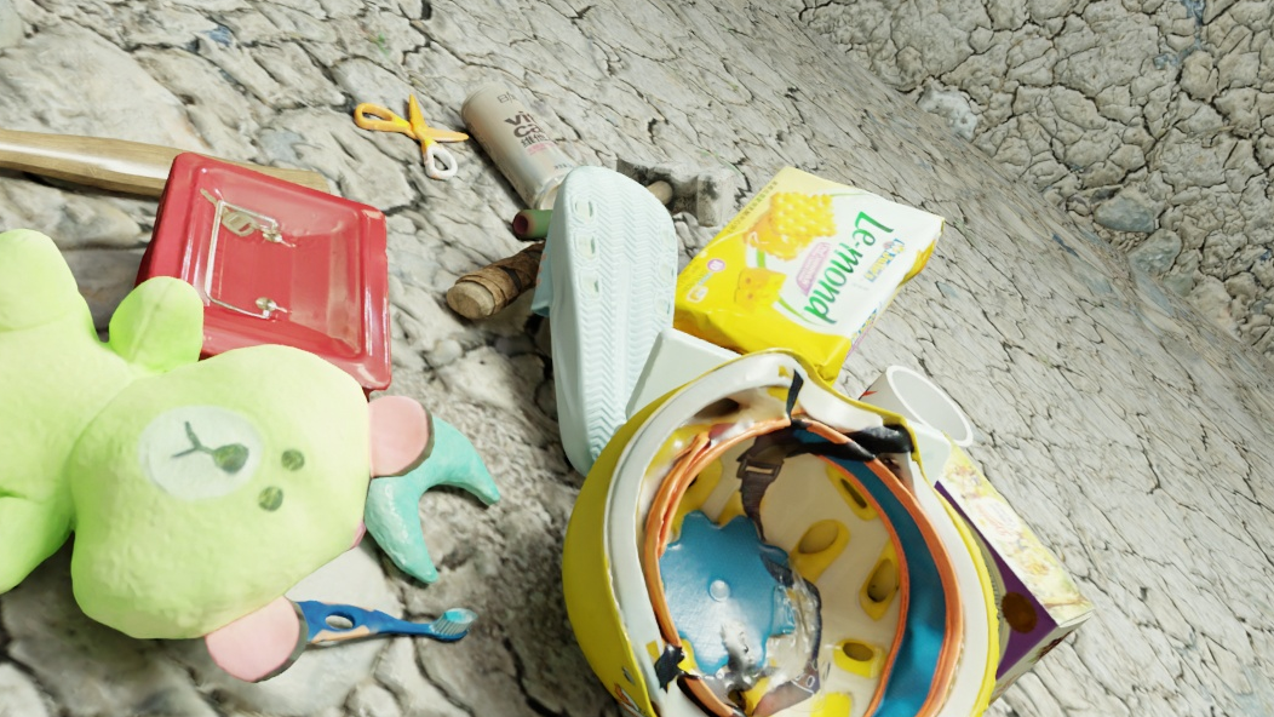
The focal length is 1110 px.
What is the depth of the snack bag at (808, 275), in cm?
94.5
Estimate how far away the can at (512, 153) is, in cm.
99.9
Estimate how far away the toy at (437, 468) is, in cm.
60.6
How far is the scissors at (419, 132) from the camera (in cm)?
95.3
